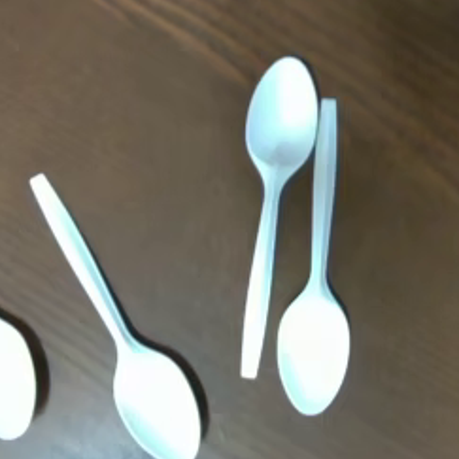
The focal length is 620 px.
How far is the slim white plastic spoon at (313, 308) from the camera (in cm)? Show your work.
Actual size ≈ 13.6 cm
Opposite edges: (313, 157), (313, 414)
Size in pixels = 414 − 157 = 257 px
Distance = focal length × actual size ÷ size in pixels = 620 × 13.6 ÷ 257 = 32.8 cm
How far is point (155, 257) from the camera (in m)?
0.326
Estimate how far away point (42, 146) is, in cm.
32.7
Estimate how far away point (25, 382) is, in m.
0.310
